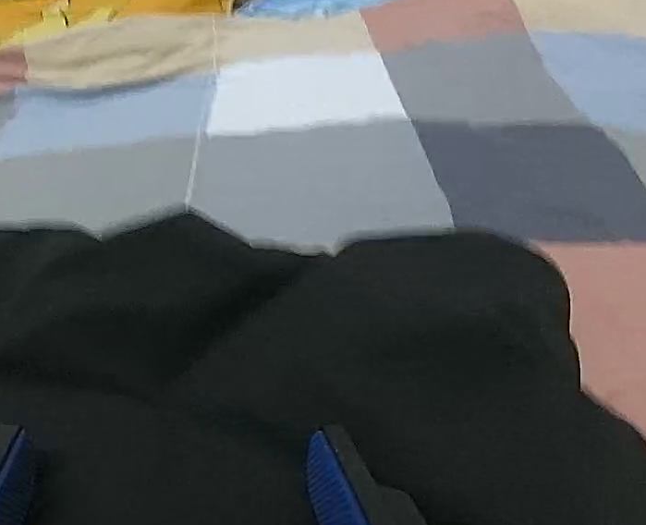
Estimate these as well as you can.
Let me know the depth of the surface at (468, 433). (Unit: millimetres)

It's 129 mm away.

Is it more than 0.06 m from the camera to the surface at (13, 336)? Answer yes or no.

yes

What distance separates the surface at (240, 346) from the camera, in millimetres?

I'd say 142 mm.

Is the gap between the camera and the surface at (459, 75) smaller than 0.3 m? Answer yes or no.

no

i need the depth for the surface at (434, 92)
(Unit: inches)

20.0 in.

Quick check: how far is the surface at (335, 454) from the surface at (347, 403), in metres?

Approximately 0.028 m.

